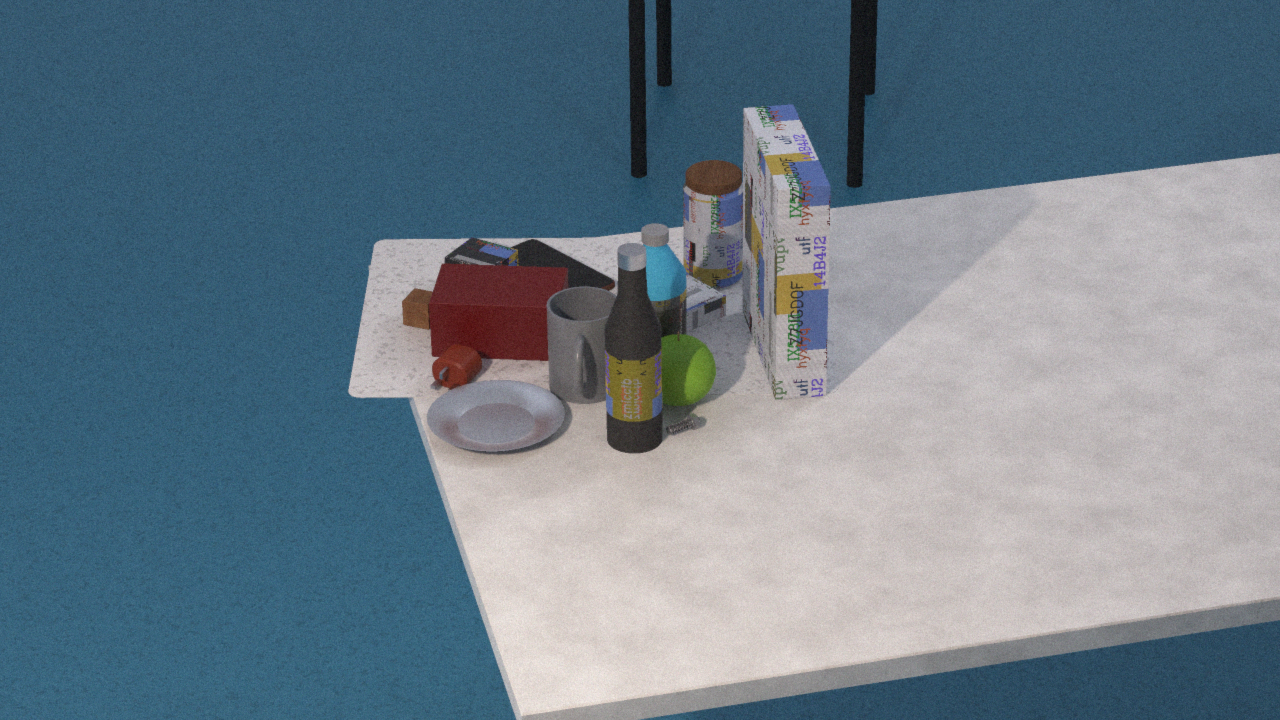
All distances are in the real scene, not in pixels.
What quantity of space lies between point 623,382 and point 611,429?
0.220ft

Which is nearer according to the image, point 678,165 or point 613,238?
point 613,238

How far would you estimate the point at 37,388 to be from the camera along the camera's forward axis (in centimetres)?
466.6

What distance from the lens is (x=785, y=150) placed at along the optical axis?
10.630 ft

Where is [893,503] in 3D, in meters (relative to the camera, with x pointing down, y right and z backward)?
(0.149, 0.263, -3.110)

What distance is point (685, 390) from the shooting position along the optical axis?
3.244m

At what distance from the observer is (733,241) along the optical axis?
137.16 inches

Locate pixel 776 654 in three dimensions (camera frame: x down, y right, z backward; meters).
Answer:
(0.283, 0.131, -2.882)

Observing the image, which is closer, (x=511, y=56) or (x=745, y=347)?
(x=745, y=347)

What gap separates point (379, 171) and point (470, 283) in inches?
76.91

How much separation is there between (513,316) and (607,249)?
11.30 inches

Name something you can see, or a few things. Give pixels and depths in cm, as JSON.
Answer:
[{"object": "plate", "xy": [495, 415], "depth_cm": 326.3}, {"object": "plug", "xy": [456, 367], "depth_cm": 330.1}]

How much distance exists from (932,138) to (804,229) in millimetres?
2245

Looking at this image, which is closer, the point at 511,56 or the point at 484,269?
the point at 484,269

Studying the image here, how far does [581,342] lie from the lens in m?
3.230

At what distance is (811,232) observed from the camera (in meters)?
3.192

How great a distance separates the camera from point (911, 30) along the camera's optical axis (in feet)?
19.039

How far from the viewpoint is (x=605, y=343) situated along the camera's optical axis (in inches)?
124.41
